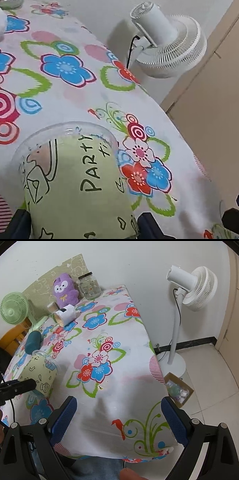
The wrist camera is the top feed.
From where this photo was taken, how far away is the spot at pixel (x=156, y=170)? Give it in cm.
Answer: about 23.3 cm
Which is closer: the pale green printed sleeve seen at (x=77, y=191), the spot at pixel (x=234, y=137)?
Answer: the pale green printed sleeve seen at (x=77, y=191)
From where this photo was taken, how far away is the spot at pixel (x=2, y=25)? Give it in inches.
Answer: about 9.9 in
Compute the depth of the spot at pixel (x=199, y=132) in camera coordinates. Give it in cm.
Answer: about 119.1 cm
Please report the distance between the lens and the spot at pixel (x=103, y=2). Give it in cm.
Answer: about 68.1 cm
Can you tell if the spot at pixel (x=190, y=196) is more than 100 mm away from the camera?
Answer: yes
